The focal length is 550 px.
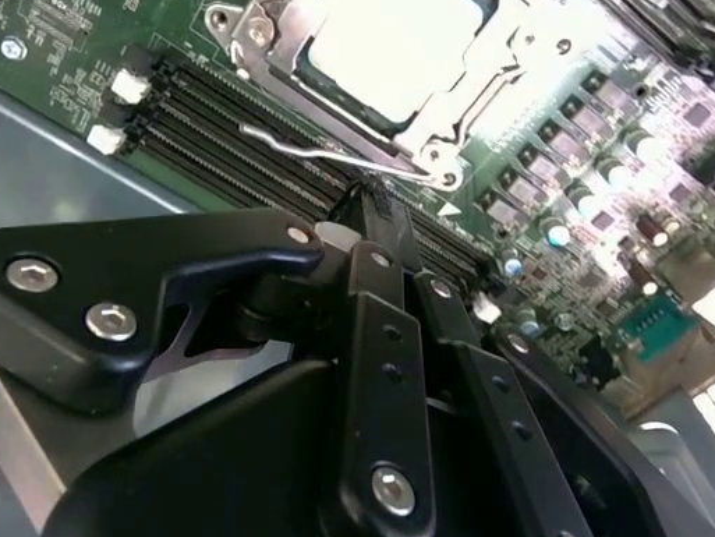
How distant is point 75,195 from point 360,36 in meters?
0.11

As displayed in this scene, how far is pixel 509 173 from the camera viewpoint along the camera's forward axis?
201mm

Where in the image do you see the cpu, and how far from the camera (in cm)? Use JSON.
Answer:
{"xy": [399, 17], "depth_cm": 16.5}

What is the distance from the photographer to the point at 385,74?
174 millimetres

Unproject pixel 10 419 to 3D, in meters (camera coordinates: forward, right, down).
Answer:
(0.070, -0.045, 0.020)

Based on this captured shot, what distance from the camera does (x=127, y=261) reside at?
85 mm

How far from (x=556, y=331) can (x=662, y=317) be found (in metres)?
0.04

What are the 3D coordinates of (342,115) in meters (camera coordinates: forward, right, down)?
(0.183, -0.005, -0.051)

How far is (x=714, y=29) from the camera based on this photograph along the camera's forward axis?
6.64 inches

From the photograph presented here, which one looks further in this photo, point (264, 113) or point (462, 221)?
point (462, 221)

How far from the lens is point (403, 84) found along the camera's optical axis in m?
0.18

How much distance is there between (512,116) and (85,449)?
6.58 inches

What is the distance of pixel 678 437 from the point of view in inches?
8.09

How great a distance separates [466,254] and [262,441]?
15.7 centimetres

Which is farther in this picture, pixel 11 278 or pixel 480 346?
pixel 480 346

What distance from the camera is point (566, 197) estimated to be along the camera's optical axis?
8.14 inches

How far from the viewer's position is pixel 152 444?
65 millimetres

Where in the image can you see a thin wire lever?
(310, 151)

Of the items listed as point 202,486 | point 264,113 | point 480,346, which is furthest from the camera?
point 264,113
